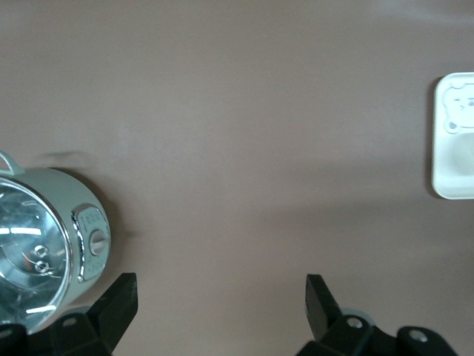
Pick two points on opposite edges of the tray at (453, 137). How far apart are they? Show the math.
True size ~ 22.2 cm
Edge pixels: (452, 73), (452, 199)
Apparent size = 199 - 73 = 126 px
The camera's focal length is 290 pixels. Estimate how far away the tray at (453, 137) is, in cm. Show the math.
Depth = focal length * true size / apparent size = 290 * 22.2 / 126 = 51.1 cm
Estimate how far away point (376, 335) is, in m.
0.102
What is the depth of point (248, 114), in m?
0.519
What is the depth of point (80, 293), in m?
0.466
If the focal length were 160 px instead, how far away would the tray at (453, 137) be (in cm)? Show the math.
Depth = focal length * true size / apparent size = 160 * 22.2 / 126 = 28.2 cm
